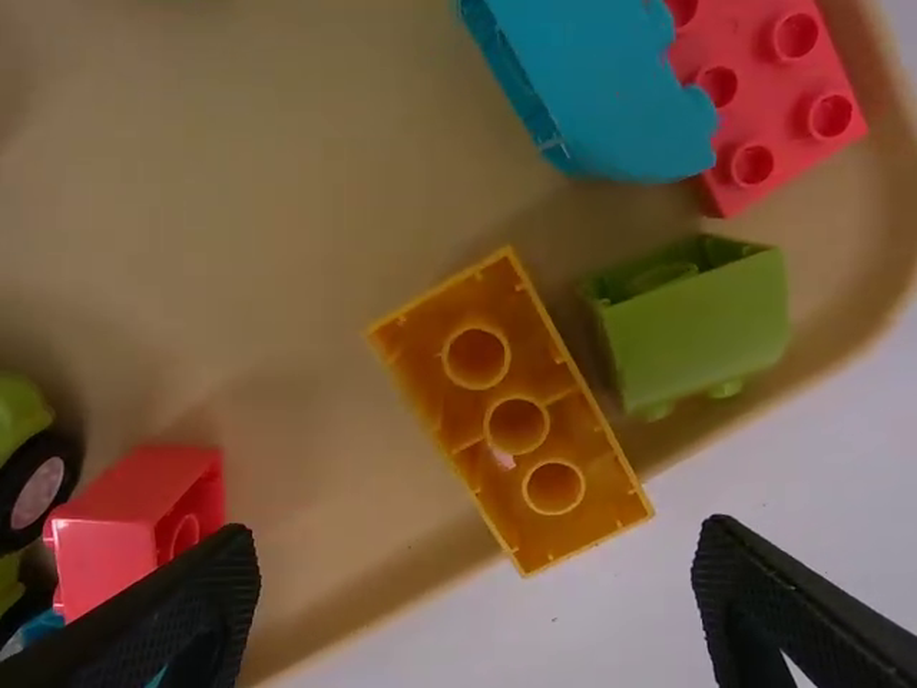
> What distance is the red brick at (774,86) from the camera at?
10.6 centimetres
> What's the minimum gripper opening that fits around the green brick at (695,323)?
3.3 centimetres
> Hey, how wide's the upside-down orange-yellow brick at (512,416)?
3.2 centimetres
> how long is the upside-down orange-yellow brick at (512,416) actually, not in the image
6.4 centimetres
